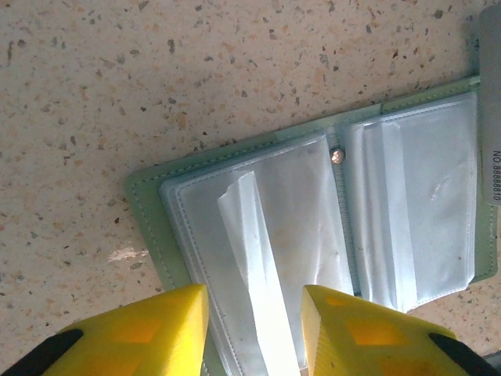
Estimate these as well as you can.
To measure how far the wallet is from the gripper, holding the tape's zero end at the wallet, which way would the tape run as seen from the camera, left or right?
left

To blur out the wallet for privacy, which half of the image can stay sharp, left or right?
left

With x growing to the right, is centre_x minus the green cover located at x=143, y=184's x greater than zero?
yes

